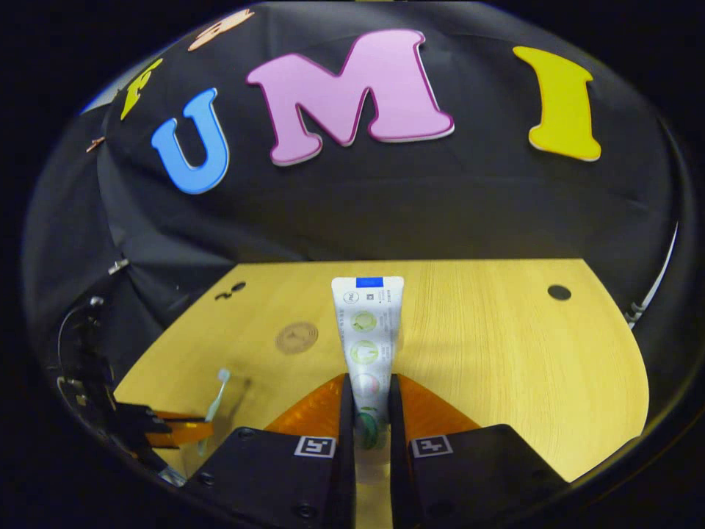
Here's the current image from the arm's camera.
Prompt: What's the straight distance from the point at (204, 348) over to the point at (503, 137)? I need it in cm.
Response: 78.8 centimeters

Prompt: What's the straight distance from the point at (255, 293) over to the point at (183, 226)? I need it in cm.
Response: 38.0 centimeters

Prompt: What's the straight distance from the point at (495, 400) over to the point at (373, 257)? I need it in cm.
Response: 46.1 centimeters

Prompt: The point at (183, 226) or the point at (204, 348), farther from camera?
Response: the point at (183, 226)

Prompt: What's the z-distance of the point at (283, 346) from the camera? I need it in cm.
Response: 40.9 centimeters

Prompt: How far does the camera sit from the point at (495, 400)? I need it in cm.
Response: 21.5 centimeters

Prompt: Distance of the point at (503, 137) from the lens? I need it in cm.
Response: 29.8 centimeters

